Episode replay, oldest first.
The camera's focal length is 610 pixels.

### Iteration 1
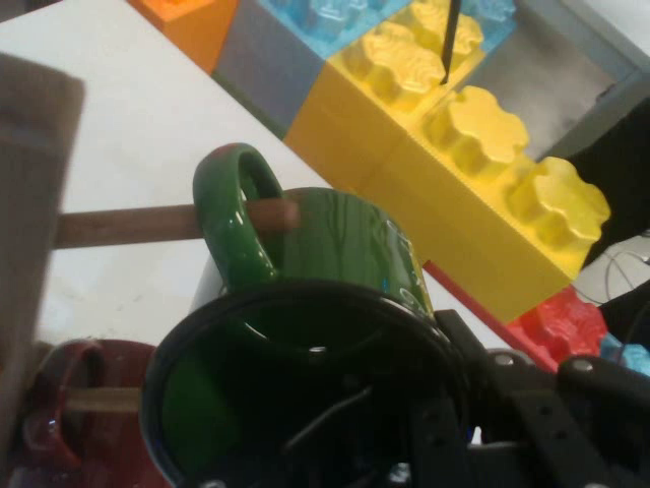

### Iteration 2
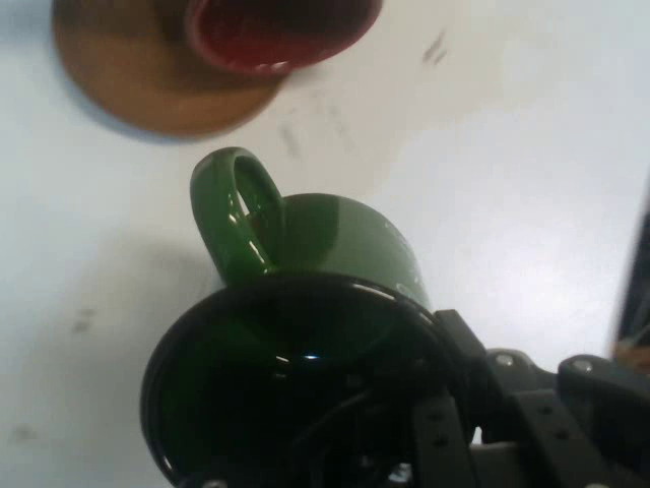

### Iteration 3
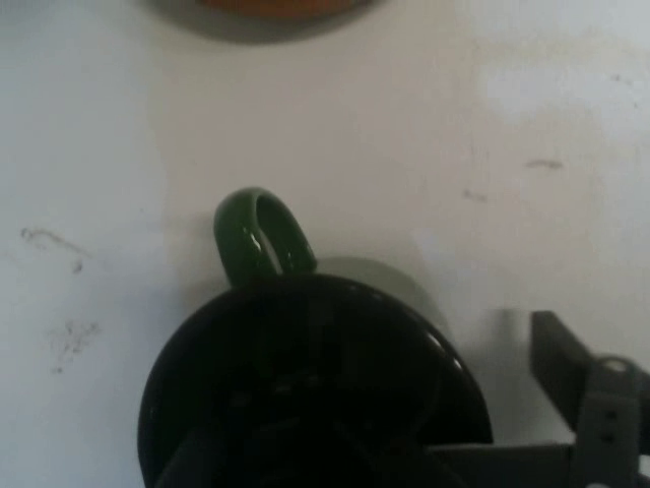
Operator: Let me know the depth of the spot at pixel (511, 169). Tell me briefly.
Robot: The spot at pixel (511, 169) sits about 21.0 cm away.
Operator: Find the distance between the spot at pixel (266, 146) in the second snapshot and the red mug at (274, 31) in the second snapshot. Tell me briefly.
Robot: Roughly 7.1 cm in a straight line.
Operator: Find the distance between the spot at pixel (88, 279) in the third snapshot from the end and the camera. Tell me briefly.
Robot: Around 45.2 cm.
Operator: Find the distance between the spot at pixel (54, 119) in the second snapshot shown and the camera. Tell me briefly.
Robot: Somewhere near 37.8 cm.
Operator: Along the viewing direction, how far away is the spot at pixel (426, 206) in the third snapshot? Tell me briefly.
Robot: Close to 21.6 cm.
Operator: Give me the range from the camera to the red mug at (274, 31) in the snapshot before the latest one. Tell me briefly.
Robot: Looks like 33.9 cm.
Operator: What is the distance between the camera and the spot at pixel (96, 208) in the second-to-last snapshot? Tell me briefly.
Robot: I'd say 37.2 cm.
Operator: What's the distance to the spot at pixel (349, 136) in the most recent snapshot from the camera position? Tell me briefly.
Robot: It's about 21.7 cm away.
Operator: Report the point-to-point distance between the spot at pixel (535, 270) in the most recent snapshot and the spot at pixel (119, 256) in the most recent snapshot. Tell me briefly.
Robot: 15.3 cm
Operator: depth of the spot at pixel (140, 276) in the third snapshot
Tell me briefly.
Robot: 23.5 cm or so.
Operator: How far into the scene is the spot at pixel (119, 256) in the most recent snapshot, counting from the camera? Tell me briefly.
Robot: It's about 23.6 cm away.
